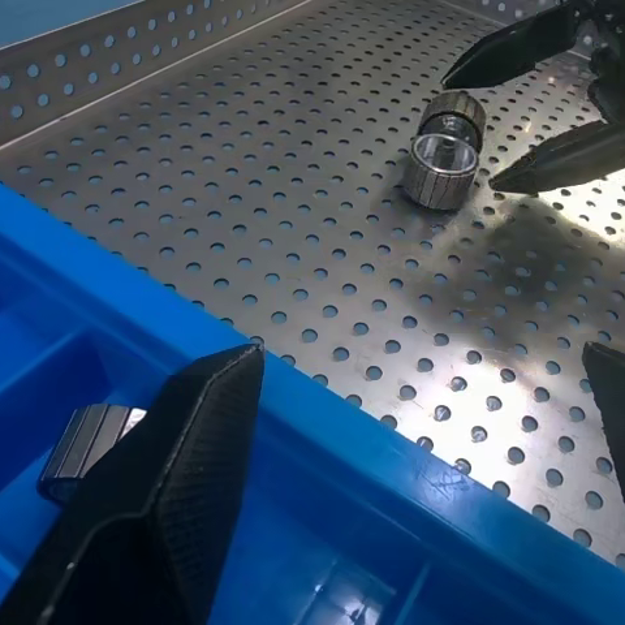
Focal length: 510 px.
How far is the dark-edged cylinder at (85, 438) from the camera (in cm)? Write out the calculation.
Physical size ~ 2.7 cm
Endpoints: (38, 491), (116, 405)
Size in the image = sqrt((116 - 38)**2 + (491 - 405)**2) = 116 px
Distance = focal length * physical size / size in the image = 510 * 2.7 / 116 = 11.9 cm
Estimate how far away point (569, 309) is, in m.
0.232
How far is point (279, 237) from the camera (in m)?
0.233
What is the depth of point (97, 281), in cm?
13.2
